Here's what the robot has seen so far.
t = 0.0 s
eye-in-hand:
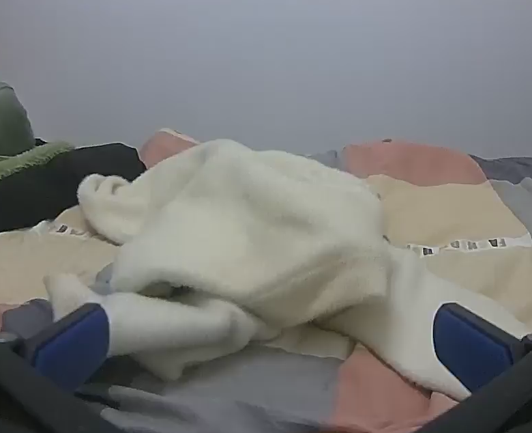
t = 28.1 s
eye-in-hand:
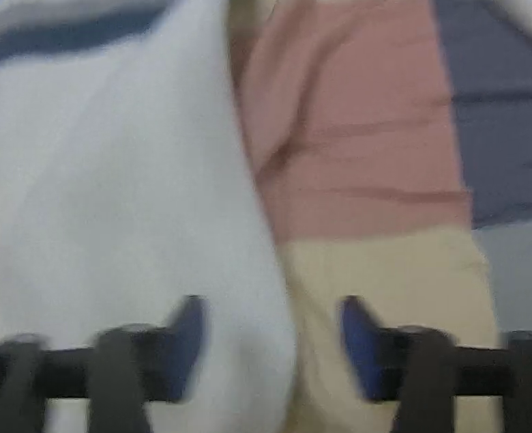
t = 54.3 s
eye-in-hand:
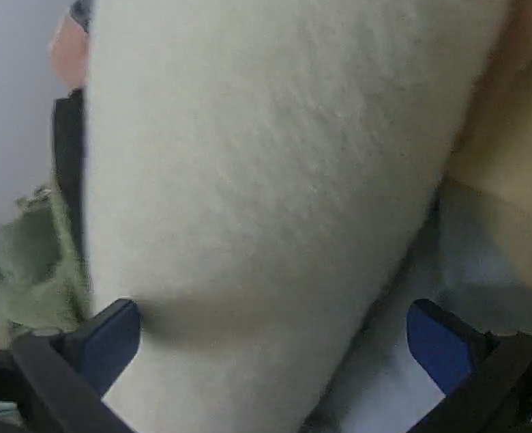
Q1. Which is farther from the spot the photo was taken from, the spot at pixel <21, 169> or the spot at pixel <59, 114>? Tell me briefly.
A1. The spot at pixel <21, 169>, I'd say.

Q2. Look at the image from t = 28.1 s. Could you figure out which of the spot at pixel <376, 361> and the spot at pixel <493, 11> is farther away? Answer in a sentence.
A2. The spot at pixel <493, 11> lies farther out.

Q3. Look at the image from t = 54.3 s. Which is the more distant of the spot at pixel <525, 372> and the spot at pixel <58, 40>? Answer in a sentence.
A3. The spot at pixel <58, 40> sits farther back.

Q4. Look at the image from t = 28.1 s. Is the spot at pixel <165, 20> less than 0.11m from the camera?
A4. no

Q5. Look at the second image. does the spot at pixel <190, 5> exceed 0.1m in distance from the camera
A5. yes

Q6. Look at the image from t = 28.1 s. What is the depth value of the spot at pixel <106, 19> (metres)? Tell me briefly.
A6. 0.3m from the camera.

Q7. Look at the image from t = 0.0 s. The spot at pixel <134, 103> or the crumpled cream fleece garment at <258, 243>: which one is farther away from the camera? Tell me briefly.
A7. the spot at pixel <134, 103>

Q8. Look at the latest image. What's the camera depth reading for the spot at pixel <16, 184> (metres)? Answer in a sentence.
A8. Its depth is about 2.0m.

